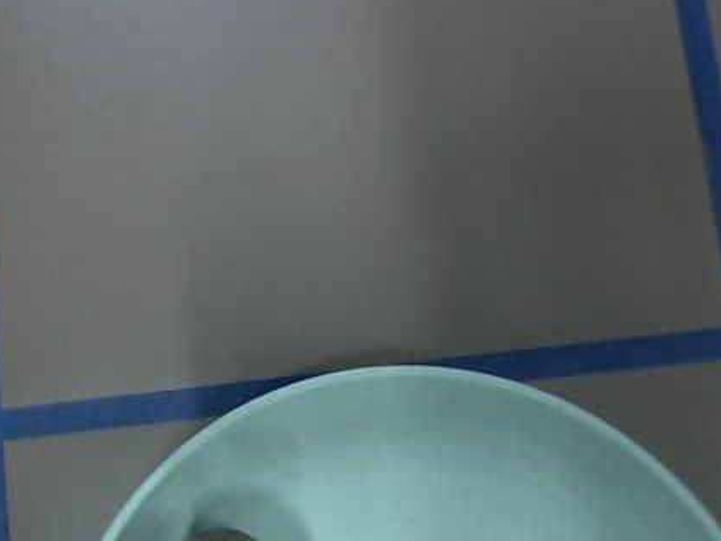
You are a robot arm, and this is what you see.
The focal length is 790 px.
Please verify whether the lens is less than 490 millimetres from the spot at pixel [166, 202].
Yes
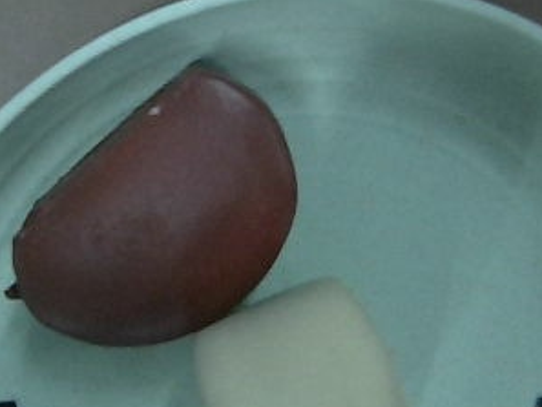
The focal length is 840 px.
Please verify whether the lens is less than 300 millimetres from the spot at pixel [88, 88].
Yes
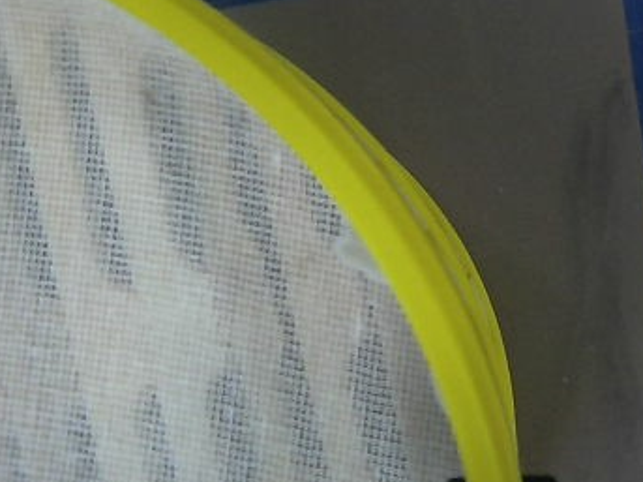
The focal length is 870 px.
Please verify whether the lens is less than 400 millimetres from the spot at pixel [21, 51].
Yes
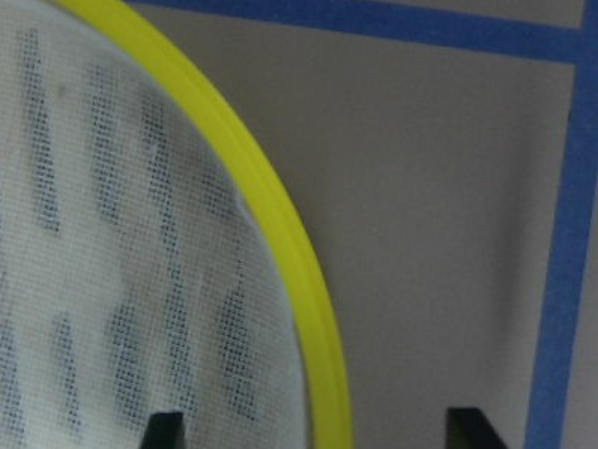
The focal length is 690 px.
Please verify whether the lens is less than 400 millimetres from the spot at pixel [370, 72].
Yes
